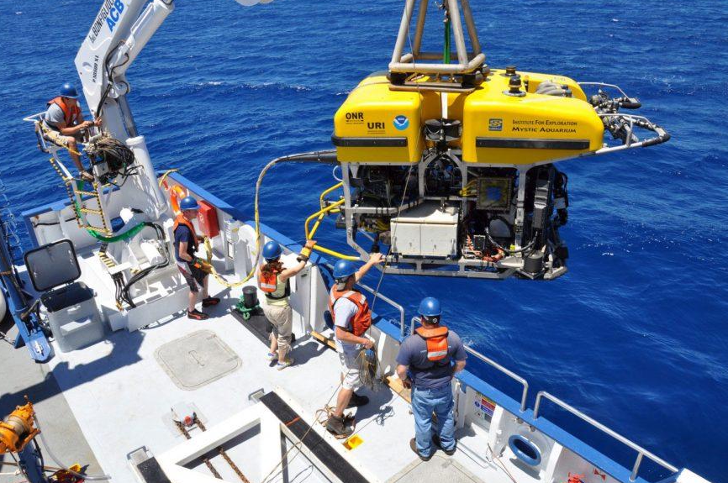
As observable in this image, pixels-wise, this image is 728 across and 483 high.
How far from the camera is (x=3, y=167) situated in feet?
66.0

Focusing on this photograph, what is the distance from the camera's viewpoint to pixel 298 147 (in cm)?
1994

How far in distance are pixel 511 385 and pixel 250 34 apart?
31897mm

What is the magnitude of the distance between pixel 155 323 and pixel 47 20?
155ft

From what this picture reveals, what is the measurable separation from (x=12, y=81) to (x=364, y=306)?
1231 inches

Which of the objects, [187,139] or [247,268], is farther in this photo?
[187,139]

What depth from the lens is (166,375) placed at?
7427 millimetres

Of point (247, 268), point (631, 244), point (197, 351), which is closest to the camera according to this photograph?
point (197, 351)

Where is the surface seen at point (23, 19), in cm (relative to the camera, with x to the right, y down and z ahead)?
(-2836, -1847, 4737)

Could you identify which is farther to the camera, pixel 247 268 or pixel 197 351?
pixel 247 268

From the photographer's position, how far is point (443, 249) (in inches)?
254

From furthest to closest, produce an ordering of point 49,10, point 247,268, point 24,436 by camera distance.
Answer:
point 49,10, point 247,268, point 24,436

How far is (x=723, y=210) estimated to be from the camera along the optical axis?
1525 centimetres

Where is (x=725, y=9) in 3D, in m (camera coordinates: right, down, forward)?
(22.16, -14.24, 35.26)

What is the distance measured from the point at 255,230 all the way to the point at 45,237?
4.10 metres

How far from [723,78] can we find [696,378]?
1888 centimetres

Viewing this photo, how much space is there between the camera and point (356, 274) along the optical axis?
20.3ft

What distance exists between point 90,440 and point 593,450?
5.36 m

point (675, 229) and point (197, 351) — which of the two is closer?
point (197, 351)

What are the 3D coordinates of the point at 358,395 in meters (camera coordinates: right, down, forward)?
(-0.07, 1.85, 6.91)

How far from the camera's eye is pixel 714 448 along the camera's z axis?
890 centimetres

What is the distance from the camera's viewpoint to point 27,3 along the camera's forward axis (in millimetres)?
56929

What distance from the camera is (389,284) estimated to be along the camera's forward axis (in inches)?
529
